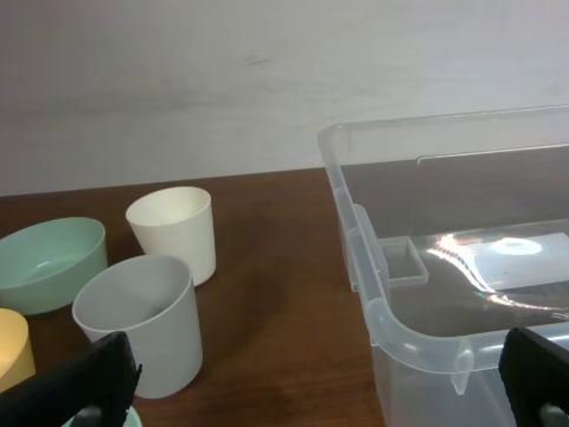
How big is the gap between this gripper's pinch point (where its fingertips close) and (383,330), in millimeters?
69

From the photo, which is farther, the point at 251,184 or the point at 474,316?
the point at 251,184

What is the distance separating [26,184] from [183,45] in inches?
13.38

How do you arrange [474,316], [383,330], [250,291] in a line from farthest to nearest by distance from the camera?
[250,291] > [474,316] > [383,330]

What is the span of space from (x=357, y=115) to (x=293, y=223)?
0.216m

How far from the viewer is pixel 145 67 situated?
553 mm

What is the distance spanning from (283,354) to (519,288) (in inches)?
8.55

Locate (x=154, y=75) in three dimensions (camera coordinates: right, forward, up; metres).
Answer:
(-0.180, 0.559, 0.194)

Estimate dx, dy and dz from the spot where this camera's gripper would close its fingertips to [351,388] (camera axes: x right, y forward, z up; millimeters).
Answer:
(39, 175, -91)

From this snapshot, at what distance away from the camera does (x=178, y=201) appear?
391 millimetres

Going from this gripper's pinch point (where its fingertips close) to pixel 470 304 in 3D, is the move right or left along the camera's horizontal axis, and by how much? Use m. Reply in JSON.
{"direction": "right", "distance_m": 0.152}

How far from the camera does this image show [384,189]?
1.258 feet

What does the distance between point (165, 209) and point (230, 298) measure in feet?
0.356

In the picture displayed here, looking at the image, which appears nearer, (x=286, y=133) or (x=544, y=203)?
(x=544, y=203)

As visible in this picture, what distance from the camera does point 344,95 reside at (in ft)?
1.851

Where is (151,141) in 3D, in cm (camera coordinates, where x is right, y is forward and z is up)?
(-20.0, 60.5, 10.9)

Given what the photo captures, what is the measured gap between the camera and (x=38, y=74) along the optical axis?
56.5cm

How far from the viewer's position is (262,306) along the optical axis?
355 mm

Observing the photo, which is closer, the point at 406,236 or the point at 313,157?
the point at 406,236

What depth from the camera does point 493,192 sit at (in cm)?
38.6

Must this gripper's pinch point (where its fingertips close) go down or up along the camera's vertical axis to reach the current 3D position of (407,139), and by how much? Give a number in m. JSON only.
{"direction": "up", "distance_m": 0.105}

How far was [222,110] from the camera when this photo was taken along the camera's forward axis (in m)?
0.580

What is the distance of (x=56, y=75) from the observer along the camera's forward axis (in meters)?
0.564

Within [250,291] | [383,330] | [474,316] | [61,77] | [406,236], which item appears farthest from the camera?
[61,77]

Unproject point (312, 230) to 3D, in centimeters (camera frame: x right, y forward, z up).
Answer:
(3.4, 45.7, -2.0)

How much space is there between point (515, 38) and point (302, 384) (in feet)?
1.798

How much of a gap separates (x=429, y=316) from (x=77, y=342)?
30.1 centimetres
